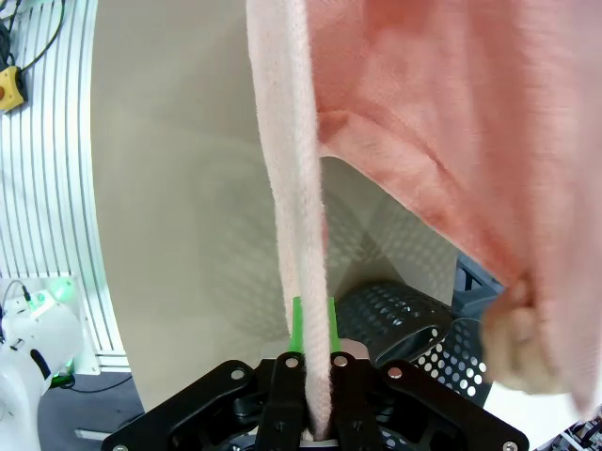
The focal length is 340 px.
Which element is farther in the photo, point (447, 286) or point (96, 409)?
point (96, 409)

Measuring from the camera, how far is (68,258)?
581 millimetres

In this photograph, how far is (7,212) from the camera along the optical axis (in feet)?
1.740

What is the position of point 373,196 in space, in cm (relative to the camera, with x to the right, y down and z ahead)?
(11.2, -5.5, 52.2)

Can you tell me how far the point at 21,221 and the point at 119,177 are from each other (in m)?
0.347

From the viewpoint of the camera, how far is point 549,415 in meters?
0.830

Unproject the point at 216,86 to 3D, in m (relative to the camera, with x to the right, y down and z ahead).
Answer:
(-0.121, -0.205, 0.441)

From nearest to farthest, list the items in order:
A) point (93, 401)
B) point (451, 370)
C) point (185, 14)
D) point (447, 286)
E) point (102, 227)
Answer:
point (185, 14), point (102, 227), point (451, 370), point (447, 286), point (93, 401)

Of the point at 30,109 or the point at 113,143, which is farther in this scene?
the point at 30,109

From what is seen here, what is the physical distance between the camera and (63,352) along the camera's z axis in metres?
0.532

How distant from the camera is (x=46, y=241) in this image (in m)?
0.563

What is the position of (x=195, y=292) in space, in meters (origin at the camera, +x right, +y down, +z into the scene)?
(-0.166, 0.095, 0.504)

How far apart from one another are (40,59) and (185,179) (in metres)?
0.457

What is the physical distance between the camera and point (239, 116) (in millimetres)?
457

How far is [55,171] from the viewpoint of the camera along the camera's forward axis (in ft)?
1.768

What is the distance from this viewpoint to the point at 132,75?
0.412 m

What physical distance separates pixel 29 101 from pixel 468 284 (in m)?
1.715

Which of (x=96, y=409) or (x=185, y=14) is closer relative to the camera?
(x=185, y=14)

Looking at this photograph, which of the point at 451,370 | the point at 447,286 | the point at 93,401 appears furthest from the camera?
the point at 93,401

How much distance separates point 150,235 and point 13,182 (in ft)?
1.307

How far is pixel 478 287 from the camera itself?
1334 mm

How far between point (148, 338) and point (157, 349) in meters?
0.025

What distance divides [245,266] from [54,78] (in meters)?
0.540
